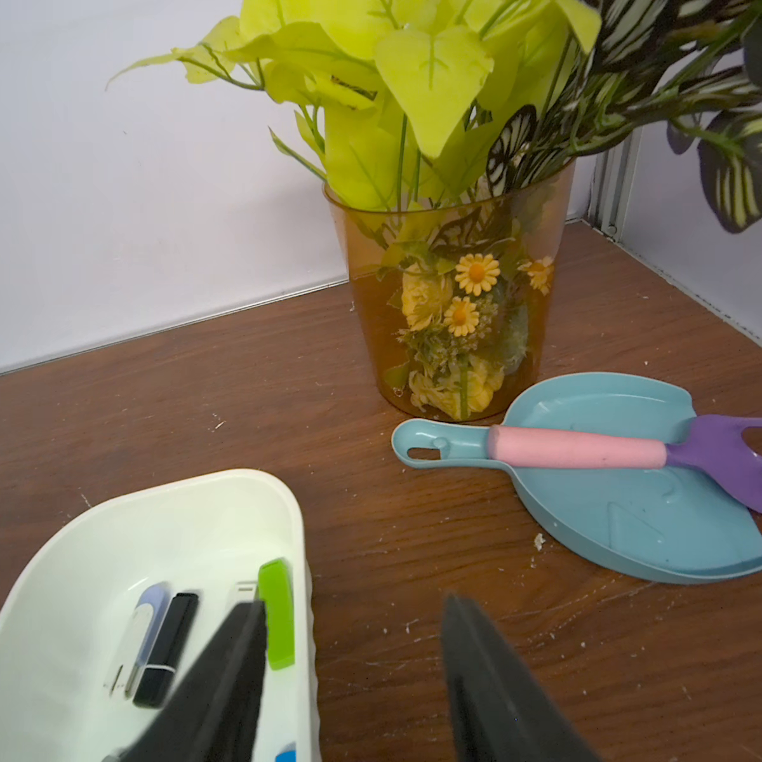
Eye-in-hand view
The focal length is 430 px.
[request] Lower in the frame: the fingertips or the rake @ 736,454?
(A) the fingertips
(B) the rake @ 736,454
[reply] (A) the fingertips
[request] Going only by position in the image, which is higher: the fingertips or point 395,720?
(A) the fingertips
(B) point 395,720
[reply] (A) the fingertips
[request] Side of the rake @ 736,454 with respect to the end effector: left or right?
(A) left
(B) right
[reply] (B) right
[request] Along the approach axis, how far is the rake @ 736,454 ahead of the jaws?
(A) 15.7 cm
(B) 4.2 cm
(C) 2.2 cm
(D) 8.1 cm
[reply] (A) 15.7 cm
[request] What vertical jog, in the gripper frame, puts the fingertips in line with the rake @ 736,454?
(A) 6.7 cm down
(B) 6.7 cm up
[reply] (A) 6.7 cm down
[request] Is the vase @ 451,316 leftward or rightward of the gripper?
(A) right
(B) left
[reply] (A) right
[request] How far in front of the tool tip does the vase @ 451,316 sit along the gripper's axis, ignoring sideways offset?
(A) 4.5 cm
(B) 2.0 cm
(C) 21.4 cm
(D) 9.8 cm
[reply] (C) 21.4 cm
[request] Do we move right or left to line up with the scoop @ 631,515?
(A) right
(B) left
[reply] (A) right
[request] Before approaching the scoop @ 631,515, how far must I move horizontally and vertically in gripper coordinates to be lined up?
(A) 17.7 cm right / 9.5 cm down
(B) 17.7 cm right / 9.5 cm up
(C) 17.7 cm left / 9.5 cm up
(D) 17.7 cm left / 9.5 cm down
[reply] (A) 17.7 cm right / 9.5 cm down
